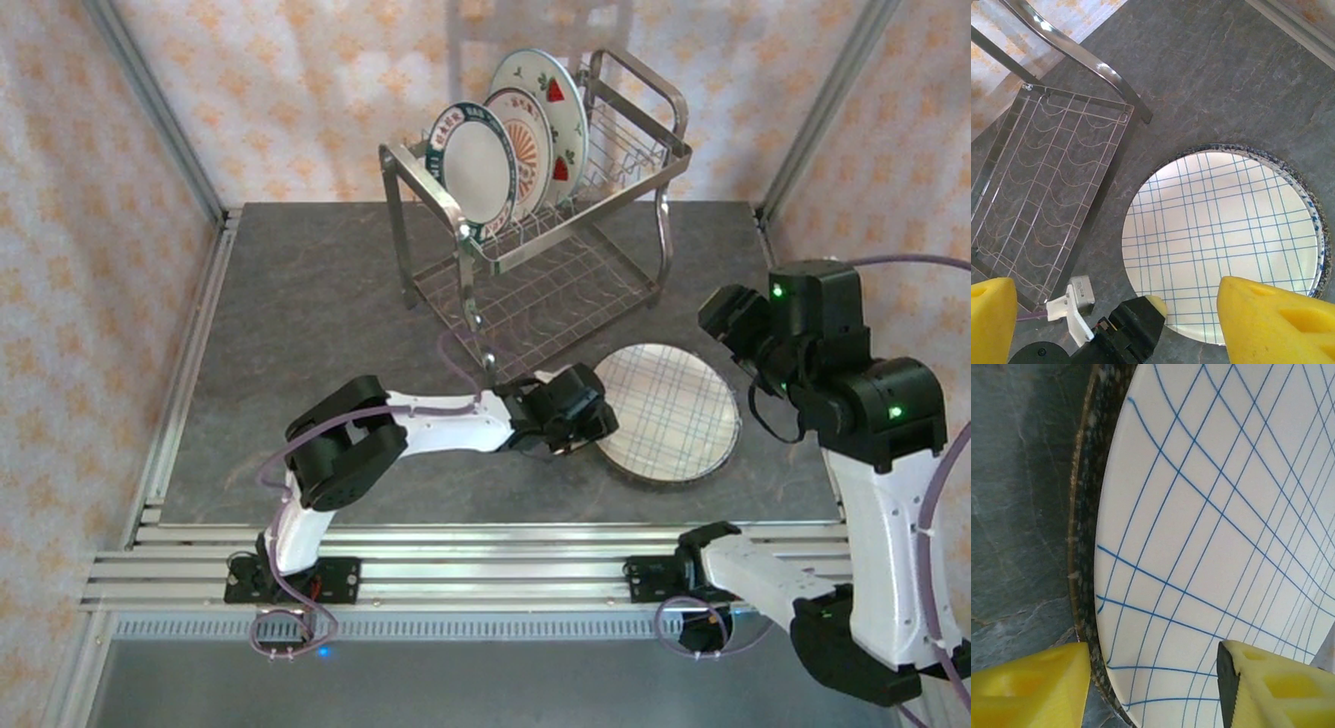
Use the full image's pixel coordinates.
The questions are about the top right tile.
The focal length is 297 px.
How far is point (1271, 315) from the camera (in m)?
0.067
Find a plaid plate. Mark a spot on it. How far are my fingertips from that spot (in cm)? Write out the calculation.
Where the fingertips would meet: at (1117, 291), depth ≈ 9.3 cm
Plaid plate: at (1226, 243), depth ≈ 40.6 cm
Ahead = object depth − fingertip depth = 40.6 − 9.3 = 31.3 cm
Right of the fingertips ≈ 15.1 cm
Down from the fingertips ≈ 5.2 cm
Distance = √(ahead² + right² + down²) = √(31.3² + 15.1² + 5.2²) = 35.1 cm
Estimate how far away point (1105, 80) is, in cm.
41.8
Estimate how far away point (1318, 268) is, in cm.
34.6
